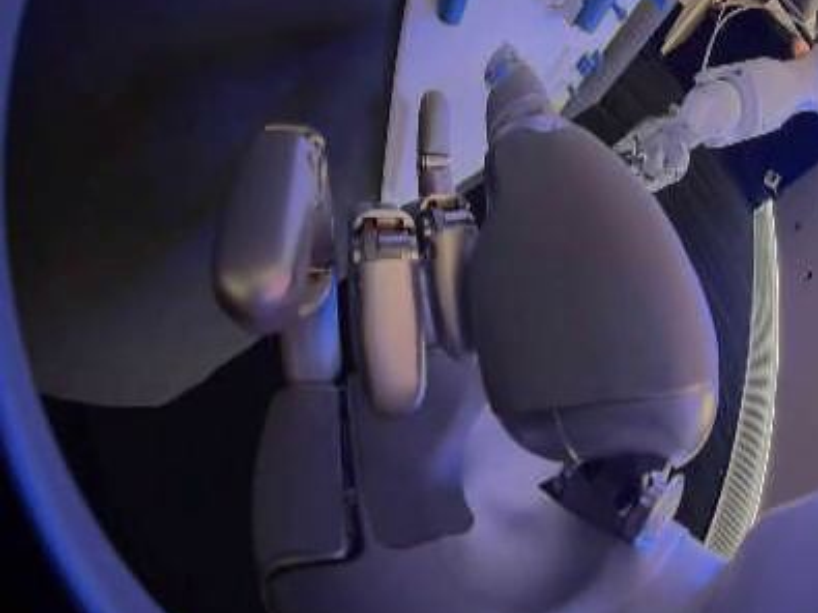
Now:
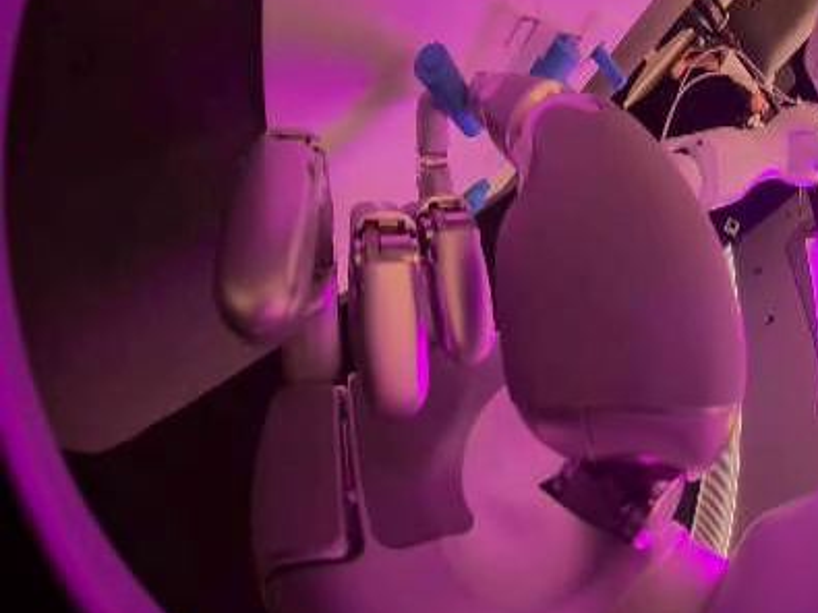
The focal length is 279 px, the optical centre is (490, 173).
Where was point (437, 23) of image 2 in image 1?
out of view
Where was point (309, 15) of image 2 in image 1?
out of view
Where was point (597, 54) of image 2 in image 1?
out of view
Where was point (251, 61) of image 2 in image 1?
out of view
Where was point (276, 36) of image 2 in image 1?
out of view
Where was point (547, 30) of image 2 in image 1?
out of view
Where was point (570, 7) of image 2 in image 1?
out of view
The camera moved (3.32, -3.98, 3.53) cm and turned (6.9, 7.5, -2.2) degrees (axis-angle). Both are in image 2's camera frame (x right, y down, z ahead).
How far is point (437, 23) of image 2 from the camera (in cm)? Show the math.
In image 1: out of view, so can't triangulate
Depth by eye: about 11.8 cm
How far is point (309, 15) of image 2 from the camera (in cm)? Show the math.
In image 1: out of view, so can't triangulate
Depth by eye: about 7.3 cm
